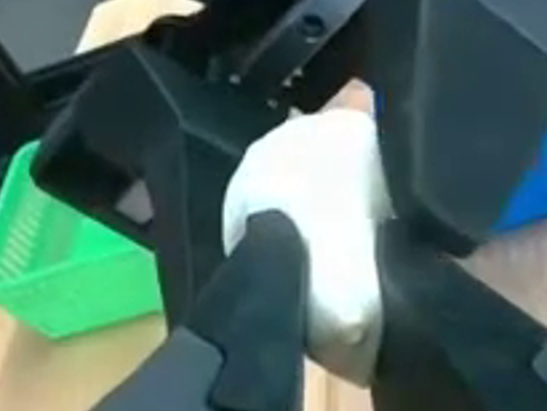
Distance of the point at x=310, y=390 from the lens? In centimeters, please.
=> The depth is 36.5 centimeters.
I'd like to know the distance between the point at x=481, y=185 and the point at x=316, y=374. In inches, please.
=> Estimated: 10.8 inches.
